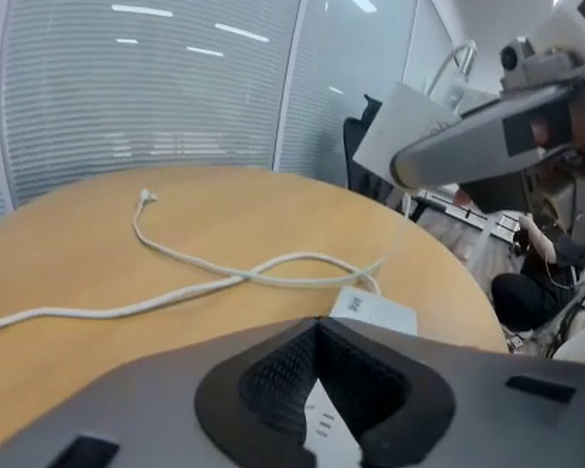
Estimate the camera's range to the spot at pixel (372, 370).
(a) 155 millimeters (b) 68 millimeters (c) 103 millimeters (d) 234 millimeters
(b)
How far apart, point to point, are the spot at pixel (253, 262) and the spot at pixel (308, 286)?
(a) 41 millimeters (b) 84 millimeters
(b)
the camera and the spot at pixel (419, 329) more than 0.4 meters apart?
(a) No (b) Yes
(a)
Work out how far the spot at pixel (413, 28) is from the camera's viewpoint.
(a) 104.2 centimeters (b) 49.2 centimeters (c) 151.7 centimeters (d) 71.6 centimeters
(a)
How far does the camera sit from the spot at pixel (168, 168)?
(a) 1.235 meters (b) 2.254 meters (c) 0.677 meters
(c)
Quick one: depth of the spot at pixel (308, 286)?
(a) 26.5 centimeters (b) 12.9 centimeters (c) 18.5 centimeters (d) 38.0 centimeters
(a)
